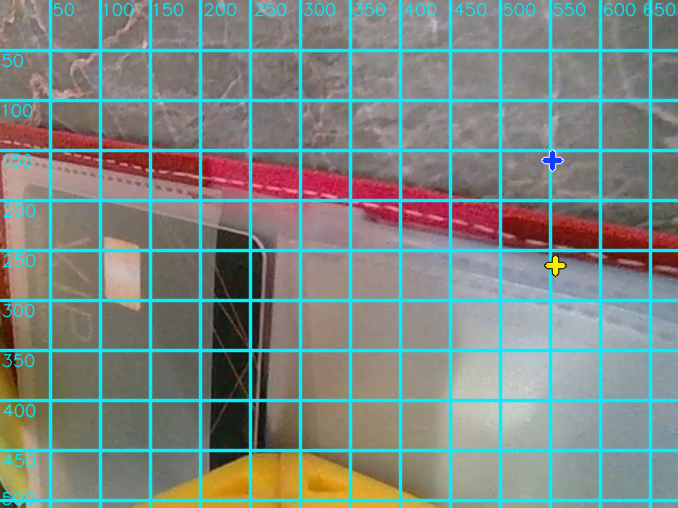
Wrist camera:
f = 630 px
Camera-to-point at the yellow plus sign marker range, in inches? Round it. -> 3
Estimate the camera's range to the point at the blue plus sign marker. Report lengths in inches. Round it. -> 3
